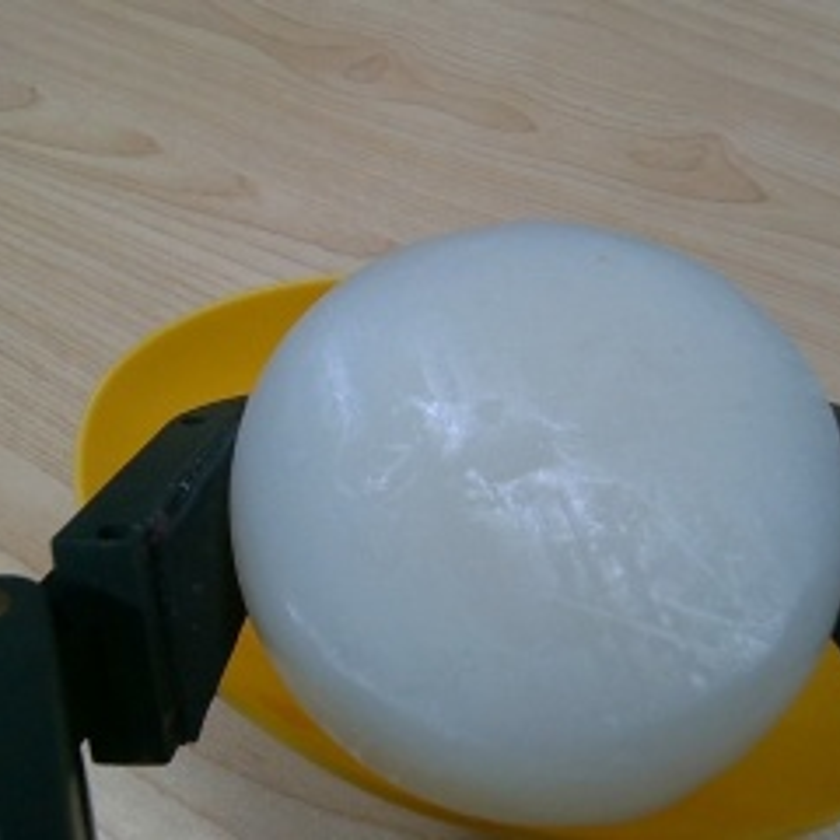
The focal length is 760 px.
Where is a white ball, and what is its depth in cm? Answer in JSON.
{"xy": [544, 530], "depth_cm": 7.0}
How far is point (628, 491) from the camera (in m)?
0.071
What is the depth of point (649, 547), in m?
0.069
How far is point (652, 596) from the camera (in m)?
0.068
